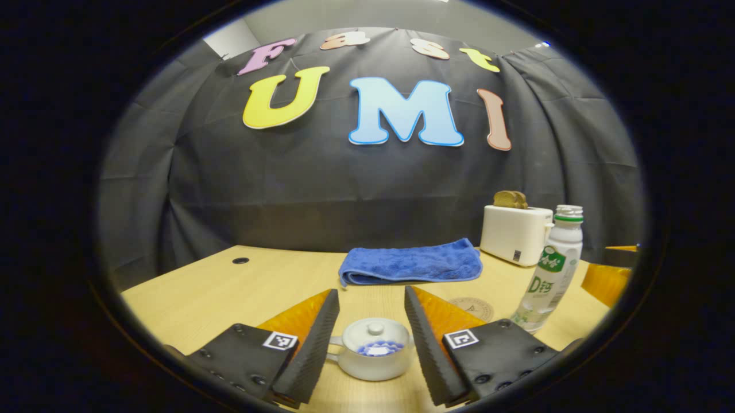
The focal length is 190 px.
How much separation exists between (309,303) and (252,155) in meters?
0.645

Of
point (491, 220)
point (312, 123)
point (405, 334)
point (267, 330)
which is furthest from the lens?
point (312, 123)

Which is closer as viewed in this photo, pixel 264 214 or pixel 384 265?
pixel 384 265

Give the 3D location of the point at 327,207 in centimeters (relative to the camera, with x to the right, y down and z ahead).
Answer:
(-14.1, -1.1, 57.4)

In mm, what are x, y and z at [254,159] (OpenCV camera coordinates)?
(-419, -209, 538)

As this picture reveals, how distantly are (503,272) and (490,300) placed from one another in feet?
0.478

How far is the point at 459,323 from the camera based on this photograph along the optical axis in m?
0.079

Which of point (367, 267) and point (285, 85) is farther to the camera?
point (285, 85)

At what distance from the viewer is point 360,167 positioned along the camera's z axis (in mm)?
562

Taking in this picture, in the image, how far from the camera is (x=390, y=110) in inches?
20.97

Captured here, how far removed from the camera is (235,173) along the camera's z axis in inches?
21.18

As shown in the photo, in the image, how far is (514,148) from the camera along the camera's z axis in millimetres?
533

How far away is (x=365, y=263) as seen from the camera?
0.427 meters

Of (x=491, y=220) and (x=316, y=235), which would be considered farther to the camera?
(x=316, y=235)

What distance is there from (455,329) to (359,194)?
0.524 meters

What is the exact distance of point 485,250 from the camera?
0.499m

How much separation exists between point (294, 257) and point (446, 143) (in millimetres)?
638

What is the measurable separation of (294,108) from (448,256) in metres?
0.710

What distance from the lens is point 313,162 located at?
55.5 cm

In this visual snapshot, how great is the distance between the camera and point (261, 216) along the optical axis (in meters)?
0.568

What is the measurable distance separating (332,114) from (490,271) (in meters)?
0.706

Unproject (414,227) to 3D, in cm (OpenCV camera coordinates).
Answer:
(13.7, 6.0, 59.0)

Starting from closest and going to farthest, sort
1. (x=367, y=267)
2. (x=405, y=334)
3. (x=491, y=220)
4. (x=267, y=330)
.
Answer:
(x=267, y=330) < (x=405, y=334) < (x=367, y=267) < (x=491, y=220)
